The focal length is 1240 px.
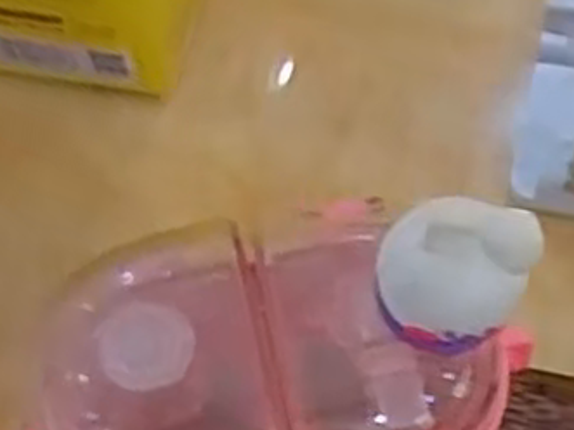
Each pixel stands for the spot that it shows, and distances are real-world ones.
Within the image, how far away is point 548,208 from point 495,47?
0.288ft

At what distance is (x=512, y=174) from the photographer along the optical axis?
49.7 cm

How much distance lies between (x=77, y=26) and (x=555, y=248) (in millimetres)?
206

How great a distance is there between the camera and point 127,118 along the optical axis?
53.2 cm

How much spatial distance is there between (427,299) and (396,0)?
0.312 meters

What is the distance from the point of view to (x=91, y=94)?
537 millimetres

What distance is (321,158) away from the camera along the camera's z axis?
0.521 metres

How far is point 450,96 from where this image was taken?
0.532 m

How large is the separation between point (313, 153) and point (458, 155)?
0.061 m

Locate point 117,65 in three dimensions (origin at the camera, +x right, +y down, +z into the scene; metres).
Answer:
(-0.070, -0.061, 0.522)

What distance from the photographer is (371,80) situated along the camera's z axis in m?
0.536

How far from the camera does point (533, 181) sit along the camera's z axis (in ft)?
1.607

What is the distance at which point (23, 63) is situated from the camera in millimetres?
539

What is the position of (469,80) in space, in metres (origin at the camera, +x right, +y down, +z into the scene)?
(0.078, -0.057, 0.535)

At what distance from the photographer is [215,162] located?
0.524 metres

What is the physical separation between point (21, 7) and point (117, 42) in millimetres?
41

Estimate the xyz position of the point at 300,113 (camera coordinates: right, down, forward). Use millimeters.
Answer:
(6, -42, 529)
